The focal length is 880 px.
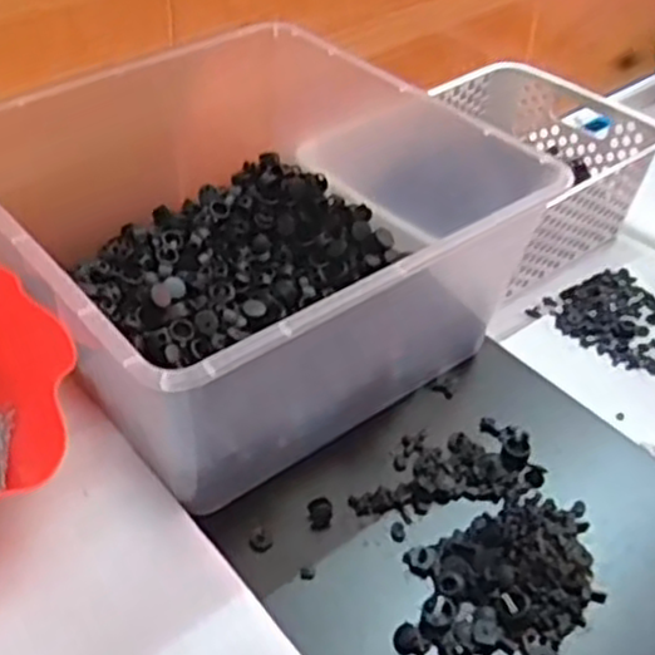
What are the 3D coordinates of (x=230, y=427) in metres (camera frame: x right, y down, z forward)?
(-0.052, 0.052, 0.464)

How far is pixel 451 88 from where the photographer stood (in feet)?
3.09

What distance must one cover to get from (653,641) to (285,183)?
40.8 cm

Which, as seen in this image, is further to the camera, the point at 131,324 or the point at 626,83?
the point at 626,83

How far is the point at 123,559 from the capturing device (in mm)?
470

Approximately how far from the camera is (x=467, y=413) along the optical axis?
0.58 m

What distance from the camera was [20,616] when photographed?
1.456 ft

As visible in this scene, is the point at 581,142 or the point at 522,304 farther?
the point at 581,142

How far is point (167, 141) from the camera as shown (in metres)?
0.72

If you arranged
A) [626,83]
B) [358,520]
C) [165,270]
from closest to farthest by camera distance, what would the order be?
1. [358,520]
2. [165,270]
3. [626,83]

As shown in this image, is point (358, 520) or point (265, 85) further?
point (265, 85)

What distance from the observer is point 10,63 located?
0.58m

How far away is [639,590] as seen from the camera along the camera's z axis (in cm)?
48.5

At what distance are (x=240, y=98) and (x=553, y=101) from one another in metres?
0.39

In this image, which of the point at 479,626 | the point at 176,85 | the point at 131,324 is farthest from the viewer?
the point at 176,85

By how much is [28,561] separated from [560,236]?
0.56m

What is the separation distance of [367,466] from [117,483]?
153mm

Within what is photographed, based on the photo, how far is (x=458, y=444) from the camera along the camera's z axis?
55.5 centimetres

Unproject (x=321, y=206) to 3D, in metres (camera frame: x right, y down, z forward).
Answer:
(-0.005, -0.094, 0.684)

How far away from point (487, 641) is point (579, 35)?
888 mm

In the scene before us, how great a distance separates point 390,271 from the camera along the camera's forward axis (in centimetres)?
45.4

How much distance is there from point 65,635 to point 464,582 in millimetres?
207

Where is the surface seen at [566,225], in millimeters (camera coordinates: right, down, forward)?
(217, -94, 827)
